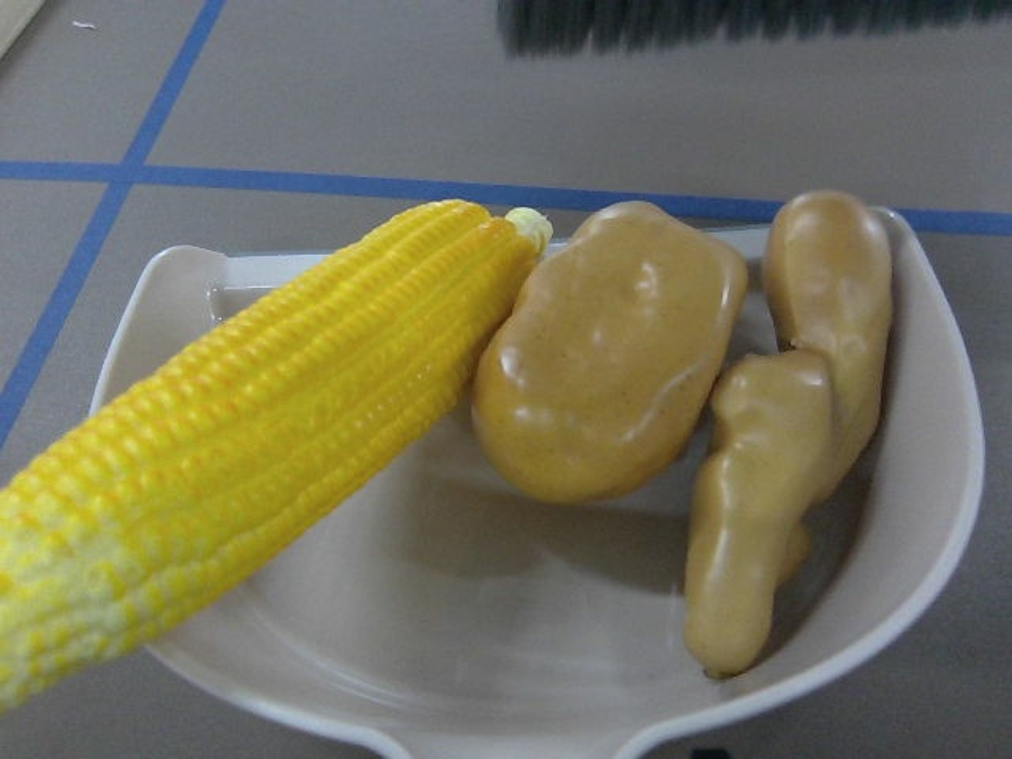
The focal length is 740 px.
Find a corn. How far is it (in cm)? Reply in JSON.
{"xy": [163, 498], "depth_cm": 14.0}
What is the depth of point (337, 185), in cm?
28.8
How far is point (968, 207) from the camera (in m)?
0.258
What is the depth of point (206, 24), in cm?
34.6
